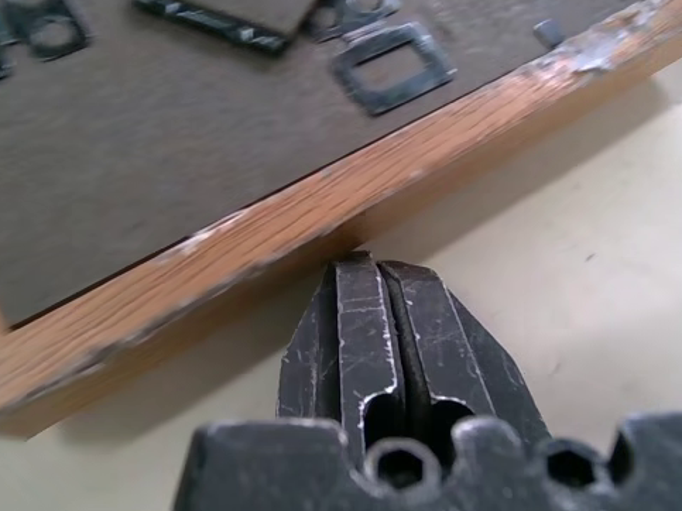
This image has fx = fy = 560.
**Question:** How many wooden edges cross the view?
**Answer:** There is one wooden edge.

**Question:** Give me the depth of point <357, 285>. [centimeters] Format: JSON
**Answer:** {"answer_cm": 8.8}

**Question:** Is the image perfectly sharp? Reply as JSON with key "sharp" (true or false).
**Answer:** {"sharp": false}

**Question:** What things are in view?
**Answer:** Dark gripper jaws, a wood-edged board, dark flat pieces with holes, a pale surface

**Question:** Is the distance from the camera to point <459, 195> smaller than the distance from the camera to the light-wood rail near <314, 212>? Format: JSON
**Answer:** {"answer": false}

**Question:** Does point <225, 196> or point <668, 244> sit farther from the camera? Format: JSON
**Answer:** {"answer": "point <668, 244>"}

